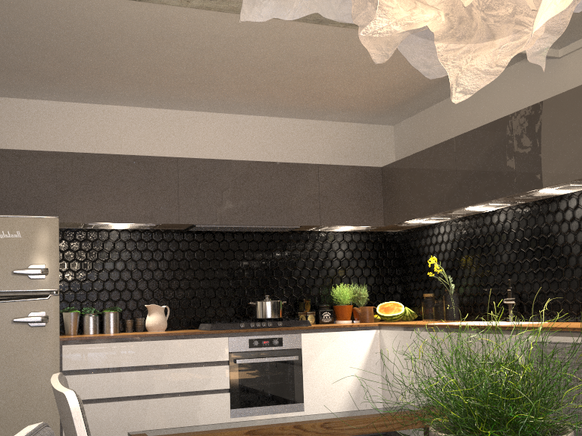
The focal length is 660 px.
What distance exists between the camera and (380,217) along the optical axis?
579 cm

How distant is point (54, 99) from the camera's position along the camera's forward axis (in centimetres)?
517

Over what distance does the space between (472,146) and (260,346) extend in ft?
6.91

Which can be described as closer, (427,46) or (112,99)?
(427,46)

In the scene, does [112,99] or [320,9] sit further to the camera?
[112,99]

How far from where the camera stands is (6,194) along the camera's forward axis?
465cm

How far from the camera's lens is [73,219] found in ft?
15.7

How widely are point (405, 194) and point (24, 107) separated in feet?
10.2

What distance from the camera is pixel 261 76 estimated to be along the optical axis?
4879 millimetres

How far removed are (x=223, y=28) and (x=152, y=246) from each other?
6.62ft

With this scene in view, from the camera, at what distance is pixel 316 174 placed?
5.61 meters

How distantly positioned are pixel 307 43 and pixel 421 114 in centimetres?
195

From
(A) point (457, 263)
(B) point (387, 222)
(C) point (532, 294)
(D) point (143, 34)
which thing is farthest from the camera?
(B) point (387, 222)

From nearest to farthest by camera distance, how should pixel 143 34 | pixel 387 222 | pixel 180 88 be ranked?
pixel 143 34 < pixel 180 88 < pixel 387 222

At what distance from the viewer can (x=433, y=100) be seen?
5648mm

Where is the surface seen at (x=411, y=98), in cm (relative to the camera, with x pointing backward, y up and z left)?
(-558, 98, -99)

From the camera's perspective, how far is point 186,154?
5566 millimetres

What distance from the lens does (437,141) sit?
18.8 ft

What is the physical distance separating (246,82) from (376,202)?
159 centimetres

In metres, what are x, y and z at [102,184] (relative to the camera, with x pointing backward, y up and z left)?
(-4.92, 0.25, 1.41)

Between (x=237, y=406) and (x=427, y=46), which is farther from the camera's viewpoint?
(x=237, y=406)

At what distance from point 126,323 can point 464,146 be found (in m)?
2.86

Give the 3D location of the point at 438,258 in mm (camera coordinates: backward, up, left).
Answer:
(-5644, -347, -1240)
